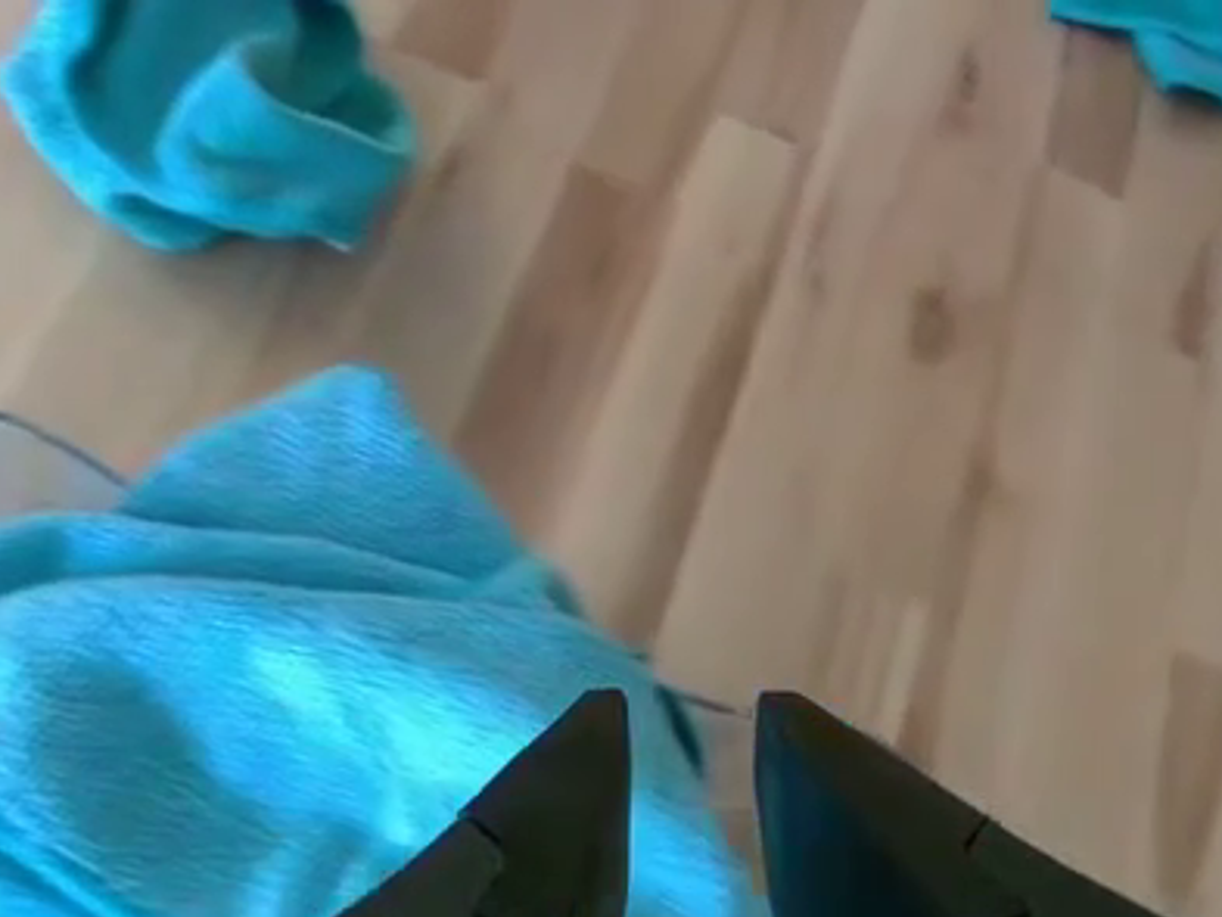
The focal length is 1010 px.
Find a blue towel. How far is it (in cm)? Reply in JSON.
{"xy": [206, 110], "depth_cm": 28.8}
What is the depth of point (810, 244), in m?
0.39
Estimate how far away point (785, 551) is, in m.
0.35
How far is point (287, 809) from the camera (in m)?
0.19
